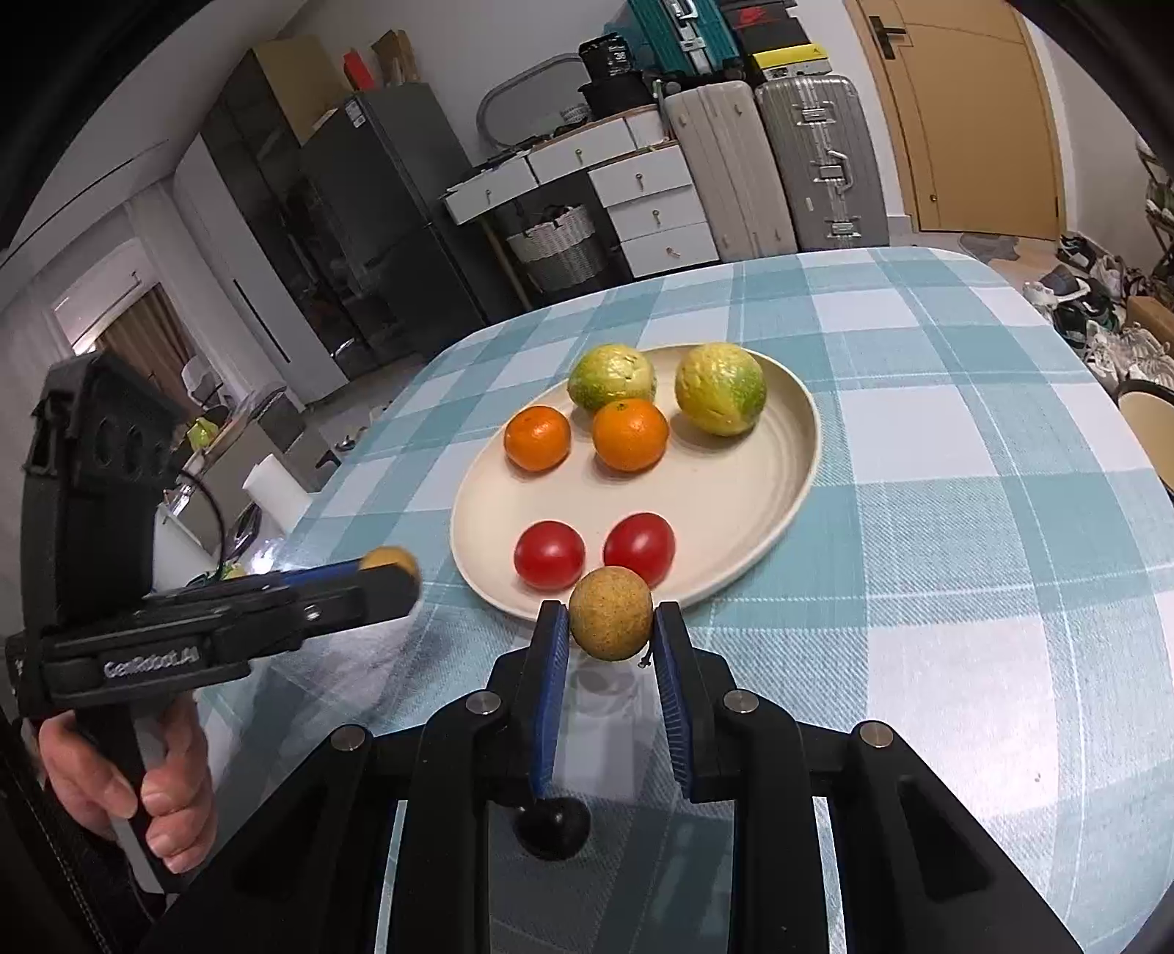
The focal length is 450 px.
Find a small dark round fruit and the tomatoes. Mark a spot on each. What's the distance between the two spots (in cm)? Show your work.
Small dark round fruit: pixel (552, 827), depth ≈ 11.4 cm
Tomatoes: pixel (549, 555), depth ≈ 18.0 cm
Difference in the image plane ≈ 8.0 cm
Depth difference = 18.0 - 11.4 = 6.6 cm
Straight-line distance = √(difference in the image plane² + depth difference²) = √(8.0² + 6.6²) = 10.4 cm
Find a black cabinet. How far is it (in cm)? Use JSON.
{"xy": [353, 221], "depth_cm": 177.2}
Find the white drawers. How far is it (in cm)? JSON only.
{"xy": [649, 205], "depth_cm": 155.8}
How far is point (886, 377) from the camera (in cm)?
21.3
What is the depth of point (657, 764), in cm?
13.2
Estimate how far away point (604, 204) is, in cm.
159.3
